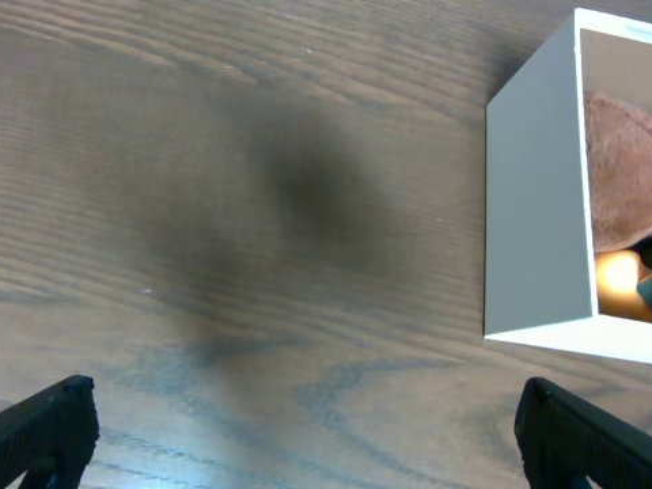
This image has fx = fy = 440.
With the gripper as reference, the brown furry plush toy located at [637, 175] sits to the right.
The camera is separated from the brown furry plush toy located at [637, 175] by 25.2 centimetres.
